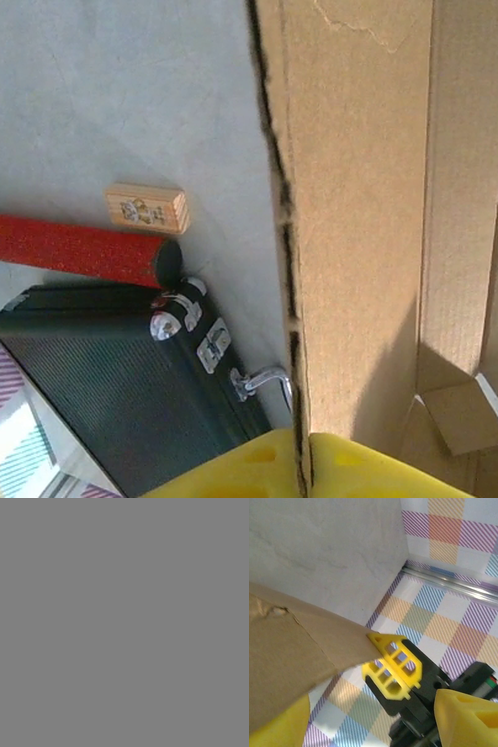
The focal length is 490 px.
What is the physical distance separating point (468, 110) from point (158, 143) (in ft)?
0.68

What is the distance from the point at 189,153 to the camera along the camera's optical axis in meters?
0.33

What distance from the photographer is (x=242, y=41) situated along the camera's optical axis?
27.3 centimetres

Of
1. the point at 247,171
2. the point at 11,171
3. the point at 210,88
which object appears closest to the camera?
the point at 210,88

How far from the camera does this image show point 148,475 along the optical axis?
50.0 centimetres

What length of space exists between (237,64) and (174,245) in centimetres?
15.1

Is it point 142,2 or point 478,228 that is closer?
point 478,228

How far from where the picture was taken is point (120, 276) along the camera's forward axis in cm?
37.4

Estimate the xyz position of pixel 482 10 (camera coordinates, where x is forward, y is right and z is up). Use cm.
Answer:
(18.5, 9.2, 9.5)

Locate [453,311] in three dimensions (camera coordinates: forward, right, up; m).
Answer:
(0.249, 0.109, -0.033)

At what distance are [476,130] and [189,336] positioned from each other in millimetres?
243

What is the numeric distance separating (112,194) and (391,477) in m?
0.33

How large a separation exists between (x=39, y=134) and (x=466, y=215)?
30.7cm

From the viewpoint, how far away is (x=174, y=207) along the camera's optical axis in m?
0.35

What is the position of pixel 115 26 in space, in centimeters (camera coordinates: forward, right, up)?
(30.0, -7.9, 13.2)

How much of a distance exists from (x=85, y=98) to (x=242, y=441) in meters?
0.30

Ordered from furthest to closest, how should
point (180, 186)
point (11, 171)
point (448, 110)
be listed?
point (11, 171) > point (180, 186) > point (448, 110)

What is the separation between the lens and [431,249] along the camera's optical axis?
23.3 centimetres

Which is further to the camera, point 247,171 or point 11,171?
point 11,171

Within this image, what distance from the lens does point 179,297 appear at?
0.37 metres

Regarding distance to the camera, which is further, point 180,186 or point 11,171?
point 11,171

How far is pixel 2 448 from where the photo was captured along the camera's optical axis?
0.65 m

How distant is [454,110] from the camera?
7.95 inches
